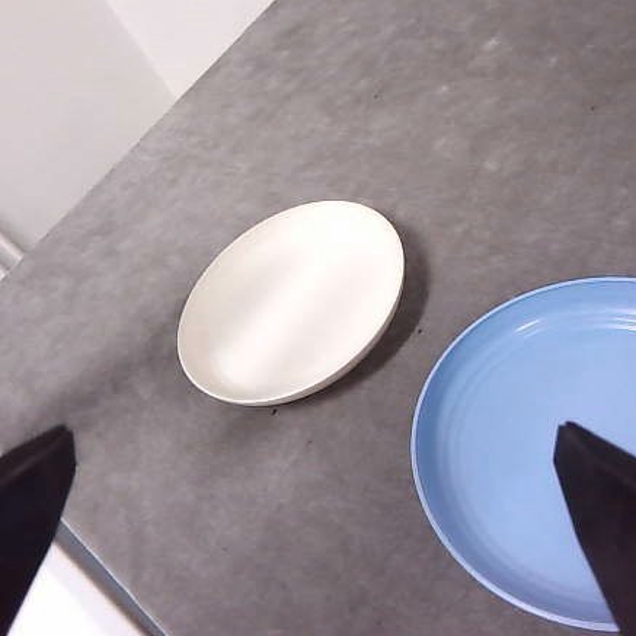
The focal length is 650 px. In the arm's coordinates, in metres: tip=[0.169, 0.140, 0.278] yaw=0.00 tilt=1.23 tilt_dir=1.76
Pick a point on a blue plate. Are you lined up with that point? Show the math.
Blue plate: at (611, 380)
Where the gripper would land, going straight down: below the picture
Gap right in the picture ~ 0.062 m
Gap up in the picture ~ 0.169 m
Picture right, in the arm's axes = (cos(yaw), sin(yaw)) = (cos(0.00), sin(0.00)) = (1.000, 0.000)
Picture up, in the arm's axes = (-sin(yaw), cos(yaw)) = (0.000, 1.000)
Move = gap right * picture right + gap up * picture up = 0.062 * (1.000, 0.000) + 0.169 * (0.000, 1.000) = (0.062, 0.169) m
Target = tip + move = (0.169, 0.140) + (0.062, 0.169) = (0.231, 0.309) m
Distance to move = sqrt(0.062**2 + 0.169**2) = 0.180 m
Lined up (within 0.02 m)? 0.180 >= 0.02, so no
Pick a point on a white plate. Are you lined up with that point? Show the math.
White plate: at (291, 303)
Where the gripper would land, going straight down: below the picture
Gap right in the picture ~ -0.144 m
Gap up in the picture ~ 0.315 m
Picture right, in the arm's axes = (cos(yaw), sin(yaw)) = (cos(0.00), sin(0.00)) = (1.000, 0.000)
Picture up, in the arm's axes = (-sin(yaw), cos(yaw)) = (0.000, 1.000)
Move = gap right * picture right + gap up * picture up = -0.144 * (1.000, 0.000) + 0.315 * (0.000, 1.000) = (-0.144, 0.315) m
Target = tip + move = (0.169, 0.140) + (-0.144, 0.315) = (0.025, 0.455) m
Distance to move = sqrt((-0.144)**2 + 0.315**2) = 0.346 m
Lined up (within 0.02 m)? 0.346 >= 0.02, so no
